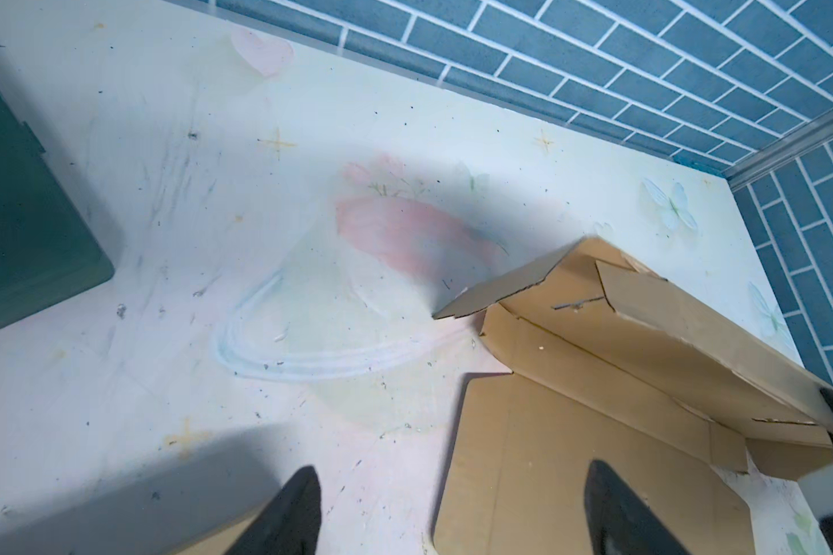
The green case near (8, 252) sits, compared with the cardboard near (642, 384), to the left in the photo.
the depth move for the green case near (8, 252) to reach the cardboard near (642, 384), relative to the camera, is farther
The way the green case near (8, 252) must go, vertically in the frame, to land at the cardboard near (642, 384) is down.
